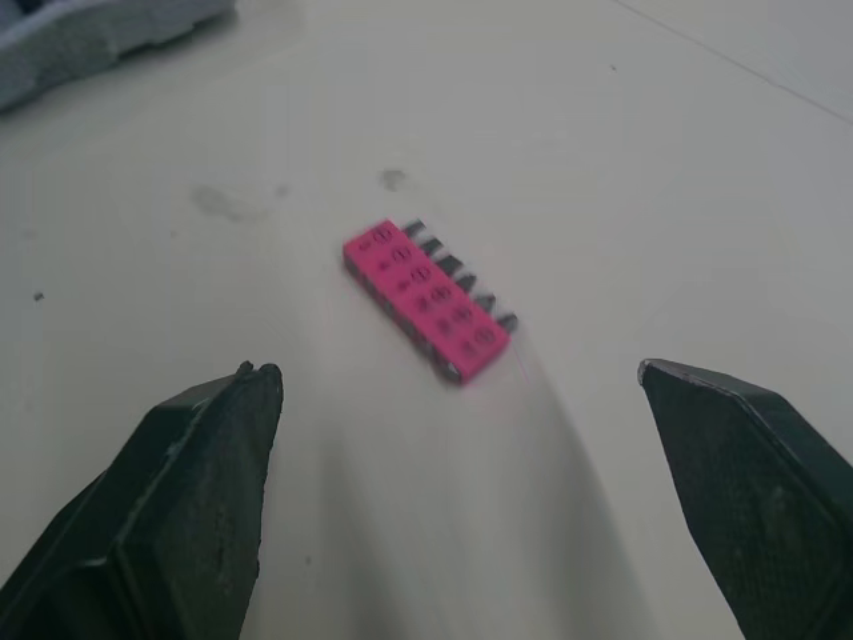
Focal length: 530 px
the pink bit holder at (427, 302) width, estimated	2.0 centimetres
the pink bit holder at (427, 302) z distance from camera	14.0 centimetres
